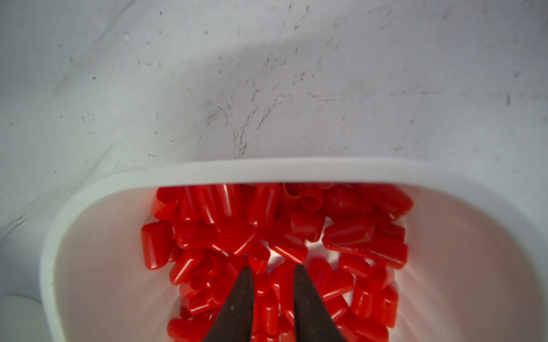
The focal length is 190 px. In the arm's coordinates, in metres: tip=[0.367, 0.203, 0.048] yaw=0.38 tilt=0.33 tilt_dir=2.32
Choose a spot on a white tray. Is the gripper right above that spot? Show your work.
White tray: at (282, 169)
Going straight down, the gripper lands at: (275, 253)
Gap right in the picture ≈ 0.006 m
Gap up in the picture ≈ 0.056 m
Picture right, in the arm's axes = (cos(yaw), sin(yaw)) = (cos(0.38), sin(0.38)) = (0.929, 0.371)
Picture up, in the arm's axes = (-sin(yaw), cos(yaw)) = (-0.371, 0.929)
Move = gap right * picture right + gap up * picture up = 0.006 * (0.929, 0.371) + 0.056 * (-0.371, 0.929) = (-0.015, 0.054) m
Goal = tip + move = (0.367, 0.203) + (-0.015, 0.054) = (0.352, 0.257) m
Length of the move = sqrt((-0.015)^2 + 0.054^2) = 0.056 m
Lined up (within 0.02 m)? 0.056 >= 0.02, so no
